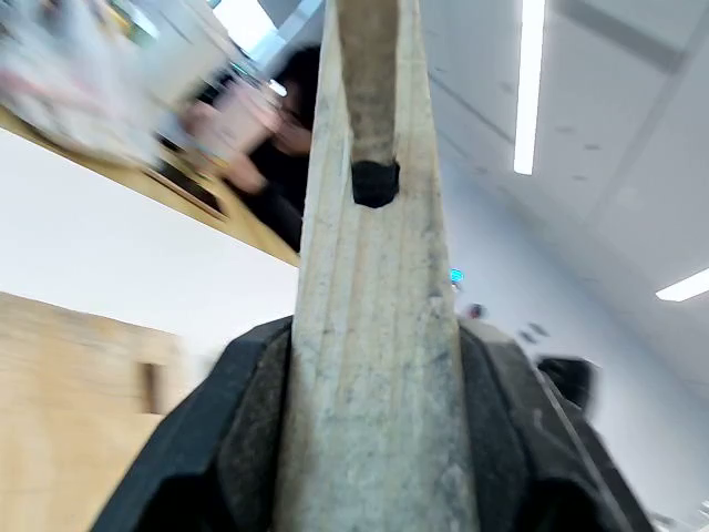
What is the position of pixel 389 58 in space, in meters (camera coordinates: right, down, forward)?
(0.005, -0.043, 0.062)

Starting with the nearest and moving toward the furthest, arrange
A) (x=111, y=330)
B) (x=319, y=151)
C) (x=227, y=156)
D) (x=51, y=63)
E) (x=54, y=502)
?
(x=319, y=151), (x=54, y=502), (x=111, y=330), (x=51, y=63), (x=227, y=156)

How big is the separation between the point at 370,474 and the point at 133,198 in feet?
1.460

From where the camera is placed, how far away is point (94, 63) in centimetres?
37.2

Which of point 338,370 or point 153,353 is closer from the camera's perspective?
point 338,370

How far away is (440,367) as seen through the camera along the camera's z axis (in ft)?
0.249

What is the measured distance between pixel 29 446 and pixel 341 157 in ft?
0.668

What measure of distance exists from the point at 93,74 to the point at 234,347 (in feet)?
1.563

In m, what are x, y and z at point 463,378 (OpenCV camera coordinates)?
(0.022, 0.019, 0.074)

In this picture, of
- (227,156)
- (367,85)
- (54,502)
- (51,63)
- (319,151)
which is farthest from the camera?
(227,156)

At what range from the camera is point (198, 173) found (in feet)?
2.029

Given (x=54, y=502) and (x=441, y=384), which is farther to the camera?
(x=54, y=502)

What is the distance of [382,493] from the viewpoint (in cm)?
7.0

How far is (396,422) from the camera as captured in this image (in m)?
0.073

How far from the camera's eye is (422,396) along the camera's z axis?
75 mm

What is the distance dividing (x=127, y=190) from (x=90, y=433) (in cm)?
31.7

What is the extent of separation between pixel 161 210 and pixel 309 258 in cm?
42.5

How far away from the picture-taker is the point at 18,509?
0.462 ft

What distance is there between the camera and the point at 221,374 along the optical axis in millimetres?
67

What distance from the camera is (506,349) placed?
0.069 meters

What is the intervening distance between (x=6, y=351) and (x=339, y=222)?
21.0cm

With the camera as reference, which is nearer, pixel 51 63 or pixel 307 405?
pixel 307 405

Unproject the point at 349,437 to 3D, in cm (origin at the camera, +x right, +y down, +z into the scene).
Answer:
(-0.3, 3.2, 7.3)
